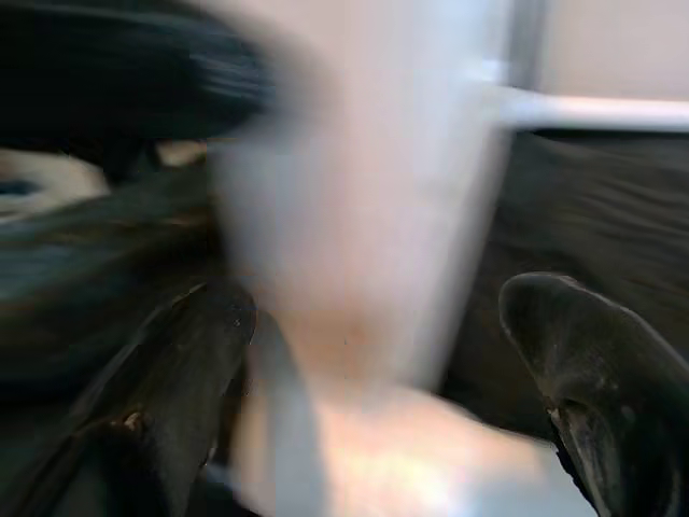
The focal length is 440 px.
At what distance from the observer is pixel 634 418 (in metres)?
0.061

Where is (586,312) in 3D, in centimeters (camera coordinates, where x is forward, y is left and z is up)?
(7.5, -4.2, -1.0)

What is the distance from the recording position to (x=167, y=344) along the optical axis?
68mm

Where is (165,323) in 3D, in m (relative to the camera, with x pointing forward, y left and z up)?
(0.073, 0.030, -0.012)

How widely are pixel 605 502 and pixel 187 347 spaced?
7.0cm

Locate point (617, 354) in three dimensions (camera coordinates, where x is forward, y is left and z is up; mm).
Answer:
(65, -41, -15)

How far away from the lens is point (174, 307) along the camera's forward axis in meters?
0.079

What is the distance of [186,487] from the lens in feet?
0.232

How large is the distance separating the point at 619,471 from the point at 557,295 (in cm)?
3.2

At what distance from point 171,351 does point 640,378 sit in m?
0.069

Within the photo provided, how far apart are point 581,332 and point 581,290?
0.012 meters

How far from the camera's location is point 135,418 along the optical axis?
0.191 feet

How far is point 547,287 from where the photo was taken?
0.089 meters

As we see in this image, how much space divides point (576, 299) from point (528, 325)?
1.5 cm

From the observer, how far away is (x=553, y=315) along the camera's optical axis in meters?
0.083

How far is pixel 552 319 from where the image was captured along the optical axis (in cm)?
8.3

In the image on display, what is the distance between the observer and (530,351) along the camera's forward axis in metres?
0.091

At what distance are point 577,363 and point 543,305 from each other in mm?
17
